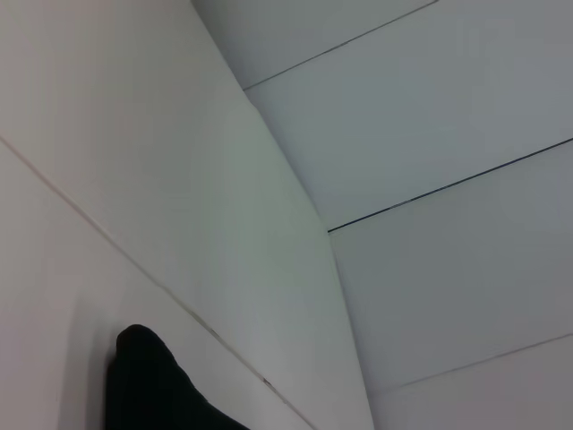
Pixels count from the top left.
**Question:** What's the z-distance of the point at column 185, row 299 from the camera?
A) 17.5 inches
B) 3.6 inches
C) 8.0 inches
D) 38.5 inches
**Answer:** A

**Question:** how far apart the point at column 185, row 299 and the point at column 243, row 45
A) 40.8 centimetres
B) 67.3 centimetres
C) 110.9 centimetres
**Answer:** B

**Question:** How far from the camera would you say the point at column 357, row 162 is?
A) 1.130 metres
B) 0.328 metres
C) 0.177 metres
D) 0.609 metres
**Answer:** A

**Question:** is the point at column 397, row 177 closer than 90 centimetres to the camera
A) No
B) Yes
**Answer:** A

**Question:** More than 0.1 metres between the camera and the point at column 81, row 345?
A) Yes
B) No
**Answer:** A

